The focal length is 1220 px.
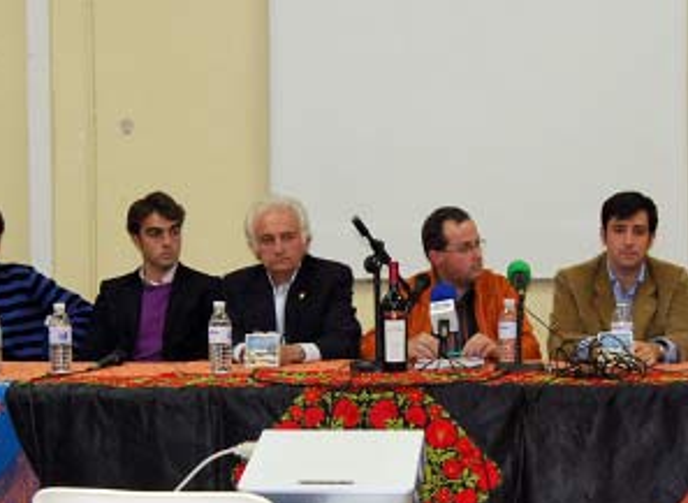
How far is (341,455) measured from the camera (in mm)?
1708

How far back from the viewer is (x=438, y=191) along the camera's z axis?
468cm

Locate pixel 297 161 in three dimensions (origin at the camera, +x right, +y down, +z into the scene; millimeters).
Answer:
(-174, -343, 4735)

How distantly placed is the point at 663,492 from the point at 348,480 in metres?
1.23

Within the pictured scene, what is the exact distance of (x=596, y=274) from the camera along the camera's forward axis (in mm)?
3551

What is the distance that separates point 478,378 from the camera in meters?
2.73

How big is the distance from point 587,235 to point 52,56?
7.26ft

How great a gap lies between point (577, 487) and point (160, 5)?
2985mm

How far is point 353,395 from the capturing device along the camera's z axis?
2683mm

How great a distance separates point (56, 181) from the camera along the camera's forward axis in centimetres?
495

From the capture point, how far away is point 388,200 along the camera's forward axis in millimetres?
4697

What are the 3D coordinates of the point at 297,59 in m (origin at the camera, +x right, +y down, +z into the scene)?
(-0.17, -0.73, 4.73)

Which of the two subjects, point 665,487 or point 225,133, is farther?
point 225,133

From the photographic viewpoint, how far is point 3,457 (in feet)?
9.17

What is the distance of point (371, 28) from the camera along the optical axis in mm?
4706

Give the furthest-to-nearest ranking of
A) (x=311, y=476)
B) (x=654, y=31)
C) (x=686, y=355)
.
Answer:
(x=654, y=31)
(x=686, y=355)
(x=311, y=476)

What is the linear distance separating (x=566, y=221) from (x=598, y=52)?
644mm

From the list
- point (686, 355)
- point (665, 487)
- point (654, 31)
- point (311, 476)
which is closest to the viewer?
point (311, 476)

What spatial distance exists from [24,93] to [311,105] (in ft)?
3.82

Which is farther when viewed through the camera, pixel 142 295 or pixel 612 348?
pixel 142 295

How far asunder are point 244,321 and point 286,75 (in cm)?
137

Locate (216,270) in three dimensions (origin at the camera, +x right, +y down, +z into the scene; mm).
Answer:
(-503, 77, 4888)

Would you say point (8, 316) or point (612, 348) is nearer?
point (612, 348)
